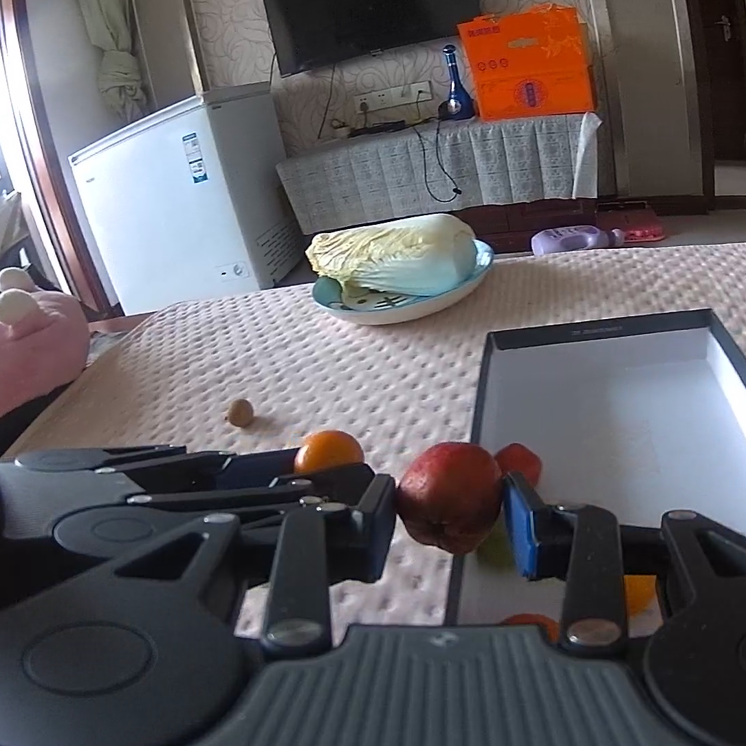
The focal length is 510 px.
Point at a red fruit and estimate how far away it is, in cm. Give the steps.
Position in the image: (451, 491)
Edge pixels: (432, 544), (468, 443)
Size in pixels = sqrt((468 - 432)^2 + (544 - 443)^2) = 107 px
Real size: about 3.0 cm
Distance = focal length * real size / size in pixels = 510 * 3.0 / 107 = 14.3 cm
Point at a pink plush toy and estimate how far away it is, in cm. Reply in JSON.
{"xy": [34, 337], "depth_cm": 47.7}
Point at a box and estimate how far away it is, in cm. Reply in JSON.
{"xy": [527, 60], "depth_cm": 147.6}
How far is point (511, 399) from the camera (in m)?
0.362
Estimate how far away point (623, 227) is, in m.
1.800
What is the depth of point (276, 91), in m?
2.032
